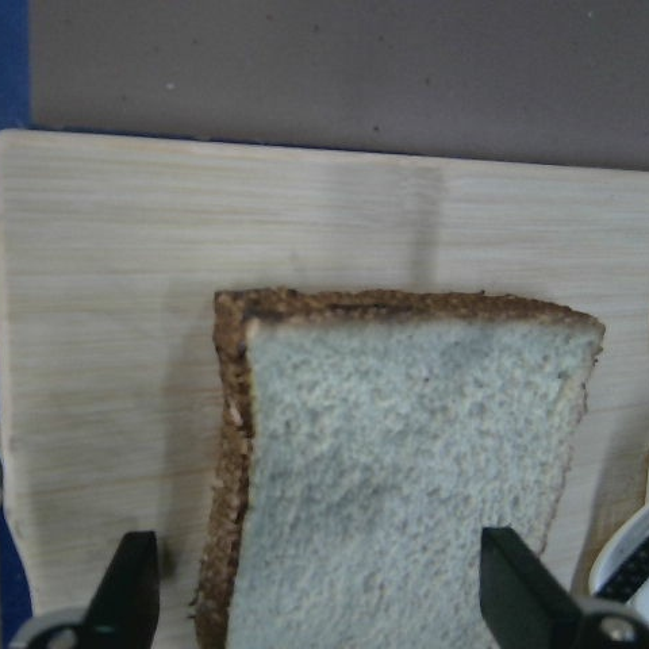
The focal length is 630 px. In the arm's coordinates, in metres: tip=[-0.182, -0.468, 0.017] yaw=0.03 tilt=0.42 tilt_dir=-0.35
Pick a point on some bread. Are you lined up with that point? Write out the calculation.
Bread: pixel (396, 422)
Going straight down, the gripper lands at: (316, 555)
Error right in the picture ~ 0.017 m
Error up in the picture ~ 0.037 m
Picture right, in the arm's axes = (cos(yaw), sin(yaw)) = (cos(0.03), sin(0.03)) = (1.000, 0.030)
Picture up, in the arm's axes = (-sin(yaw), cos(yaw)) = (-0.030, 1.000)
Move = error right * picture right + error up * picture up = 0.017 * (1.000, 0.030) + 0.037 * (-0.030, 1.000) = (0.016, 0.038) m
New position = tip + move = (-0.182, -0.468) + (0.016, 0.038) = (-0.166, -0.430) m
Distance to move = sqrt(0.016**2 + 0.038**2) = 0.041 m
Lined up (within 0.02 m)? 0.041 >= 0.02, so no
